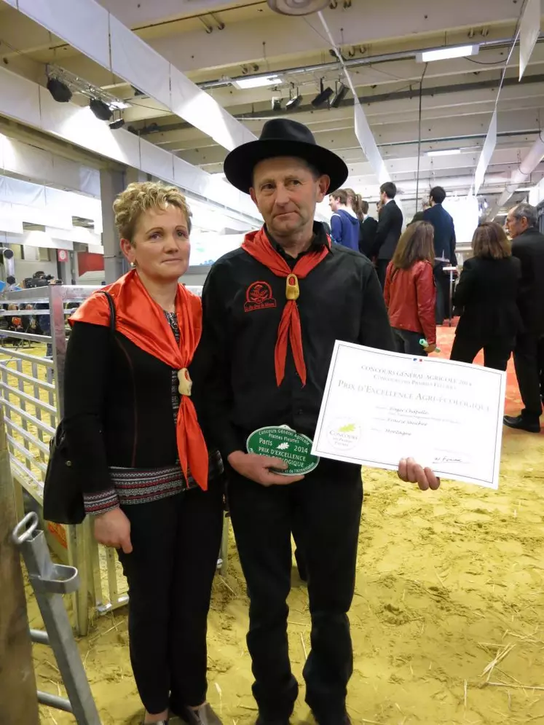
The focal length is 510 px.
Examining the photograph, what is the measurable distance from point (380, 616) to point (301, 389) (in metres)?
1.36

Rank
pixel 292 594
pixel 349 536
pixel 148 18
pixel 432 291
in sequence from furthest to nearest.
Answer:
pixel 148 18 > pixel 432 291 > pixel 292 594 > pixel 349 536

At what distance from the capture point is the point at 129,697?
5.60 ft

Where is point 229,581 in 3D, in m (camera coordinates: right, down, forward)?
(-0.19, 1.00, 2.34)

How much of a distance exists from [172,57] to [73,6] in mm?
2172

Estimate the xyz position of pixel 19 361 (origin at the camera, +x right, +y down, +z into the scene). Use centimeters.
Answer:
(-134, 0, 272)

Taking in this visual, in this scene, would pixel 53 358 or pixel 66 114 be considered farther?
pixel 66 114

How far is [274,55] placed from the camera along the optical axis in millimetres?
5590

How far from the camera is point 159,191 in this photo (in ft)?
4.42

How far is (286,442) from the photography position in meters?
1.25

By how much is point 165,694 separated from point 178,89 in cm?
581

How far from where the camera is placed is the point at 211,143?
996cm

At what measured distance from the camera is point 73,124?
6707 millimetres

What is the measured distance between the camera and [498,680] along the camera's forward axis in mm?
1790

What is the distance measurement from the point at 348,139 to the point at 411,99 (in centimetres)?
203

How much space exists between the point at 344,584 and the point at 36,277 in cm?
1482

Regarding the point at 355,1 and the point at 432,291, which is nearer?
the point at 432,291

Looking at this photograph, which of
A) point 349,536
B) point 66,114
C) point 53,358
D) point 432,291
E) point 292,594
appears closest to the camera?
point 349,536

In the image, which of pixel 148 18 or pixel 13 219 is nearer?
pixel 148 18

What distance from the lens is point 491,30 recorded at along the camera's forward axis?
5969 mm

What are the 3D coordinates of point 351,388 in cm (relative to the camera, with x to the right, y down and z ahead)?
(19, 6, 120)

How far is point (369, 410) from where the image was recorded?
119cm

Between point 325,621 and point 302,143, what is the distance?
1.26 meters
